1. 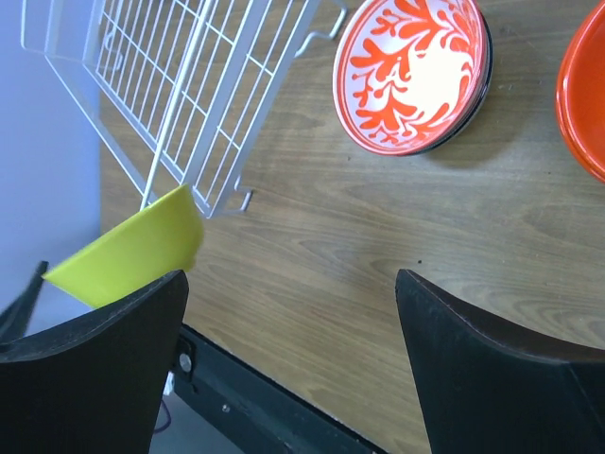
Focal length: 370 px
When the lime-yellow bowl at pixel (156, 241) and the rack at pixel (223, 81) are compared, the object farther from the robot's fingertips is the rack.
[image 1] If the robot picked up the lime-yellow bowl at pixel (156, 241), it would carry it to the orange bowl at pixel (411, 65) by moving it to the right in the frame.
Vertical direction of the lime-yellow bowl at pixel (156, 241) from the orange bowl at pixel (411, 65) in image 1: down
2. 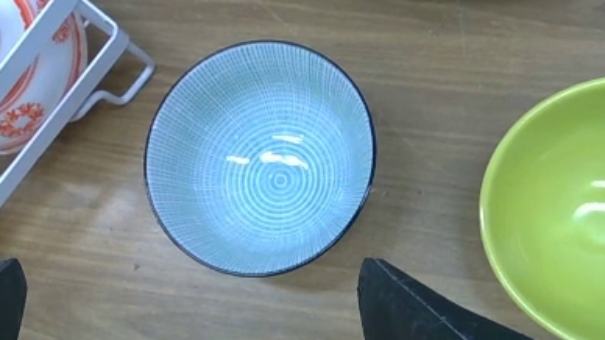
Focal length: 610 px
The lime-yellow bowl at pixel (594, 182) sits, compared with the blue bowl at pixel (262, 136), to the right in the photo.
